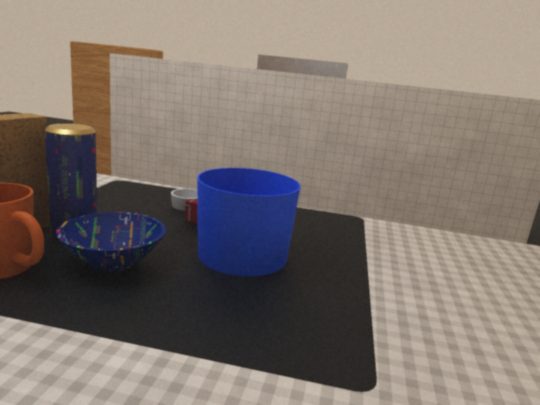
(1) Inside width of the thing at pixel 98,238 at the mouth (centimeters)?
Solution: 10.3
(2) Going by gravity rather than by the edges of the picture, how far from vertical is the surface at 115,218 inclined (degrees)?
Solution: 29
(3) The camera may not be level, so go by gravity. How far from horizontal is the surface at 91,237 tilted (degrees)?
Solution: 49
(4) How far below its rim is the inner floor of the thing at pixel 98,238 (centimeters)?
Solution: 3.3
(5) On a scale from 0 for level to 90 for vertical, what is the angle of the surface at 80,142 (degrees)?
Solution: 90
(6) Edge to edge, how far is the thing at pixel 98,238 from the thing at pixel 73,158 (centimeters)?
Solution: 1.1
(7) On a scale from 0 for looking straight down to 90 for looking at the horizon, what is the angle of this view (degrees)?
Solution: 72
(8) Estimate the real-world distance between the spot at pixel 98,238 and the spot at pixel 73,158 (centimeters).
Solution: 9.5
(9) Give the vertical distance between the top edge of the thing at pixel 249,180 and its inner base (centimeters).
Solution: 8.9
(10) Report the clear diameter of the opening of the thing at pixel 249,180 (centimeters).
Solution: 11.6
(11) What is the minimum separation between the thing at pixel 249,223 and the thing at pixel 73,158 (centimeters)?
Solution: 12.5
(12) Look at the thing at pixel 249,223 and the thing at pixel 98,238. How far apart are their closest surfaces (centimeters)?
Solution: 3.7
